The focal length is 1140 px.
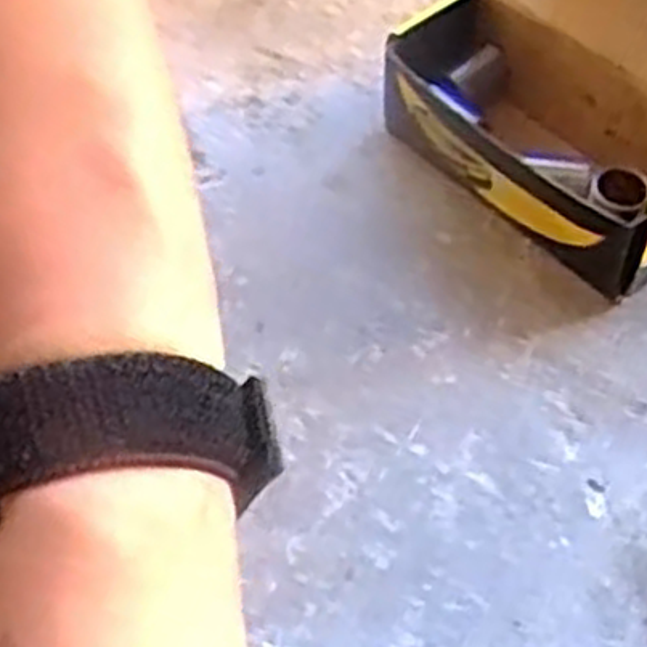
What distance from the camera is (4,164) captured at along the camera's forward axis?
213mm

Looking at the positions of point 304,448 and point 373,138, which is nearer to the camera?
point 304,448

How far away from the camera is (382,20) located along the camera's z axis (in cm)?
68.2

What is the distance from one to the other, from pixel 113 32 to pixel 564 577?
33.1 cm

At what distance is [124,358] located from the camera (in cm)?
20.2

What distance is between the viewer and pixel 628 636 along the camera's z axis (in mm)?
466

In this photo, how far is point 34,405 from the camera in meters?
0.194

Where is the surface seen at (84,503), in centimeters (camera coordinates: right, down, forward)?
(-3.8, 2.9, 18.7)

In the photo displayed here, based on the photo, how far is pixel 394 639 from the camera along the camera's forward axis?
471mm

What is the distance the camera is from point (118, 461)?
19.3cm

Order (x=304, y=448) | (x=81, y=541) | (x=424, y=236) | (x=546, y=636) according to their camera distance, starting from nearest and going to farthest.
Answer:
1. (x=81, y=541)
2. (x=546, y=636)
3. (x=304, y=448)
4. (x=424, y=236)

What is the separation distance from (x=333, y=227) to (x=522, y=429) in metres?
0.156

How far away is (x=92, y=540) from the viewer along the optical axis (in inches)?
7.26

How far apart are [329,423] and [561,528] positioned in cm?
11.6

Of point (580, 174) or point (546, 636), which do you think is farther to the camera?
point (580, 174)

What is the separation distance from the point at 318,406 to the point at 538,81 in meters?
0.217

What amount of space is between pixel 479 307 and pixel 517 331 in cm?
2.4

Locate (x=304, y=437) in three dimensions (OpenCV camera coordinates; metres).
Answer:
(-0.009, 0.053, 0.528)

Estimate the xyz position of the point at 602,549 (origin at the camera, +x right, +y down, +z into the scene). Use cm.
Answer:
(12.1, 9.8, 48.7)

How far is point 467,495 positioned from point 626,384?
0.098m

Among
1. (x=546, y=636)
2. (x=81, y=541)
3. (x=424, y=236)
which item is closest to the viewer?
(x=81, y=541)

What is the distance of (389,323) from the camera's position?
56.1 cm
